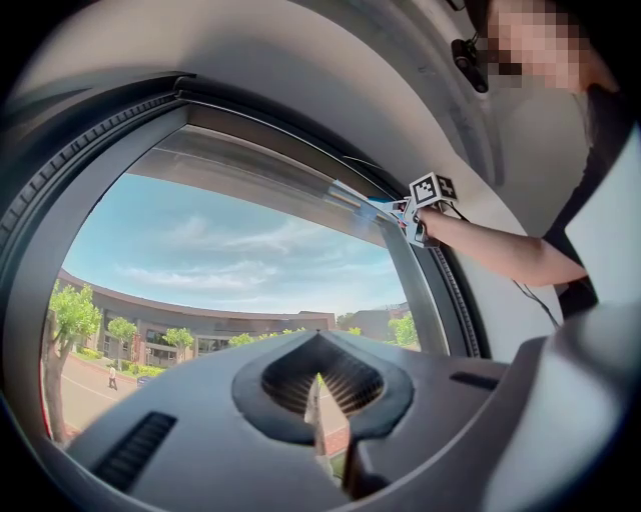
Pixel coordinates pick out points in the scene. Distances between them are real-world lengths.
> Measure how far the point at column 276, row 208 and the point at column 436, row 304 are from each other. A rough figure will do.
around 57 centimeters
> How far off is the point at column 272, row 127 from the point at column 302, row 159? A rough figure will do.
around 13 centimeters
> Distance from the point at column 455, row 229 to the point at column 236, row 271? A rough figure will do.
around 46 centimeters
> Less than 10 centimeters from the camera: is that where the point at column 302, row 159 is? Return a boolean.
false
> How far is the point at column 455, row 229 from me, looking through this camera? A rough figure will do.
around 25 centimeters
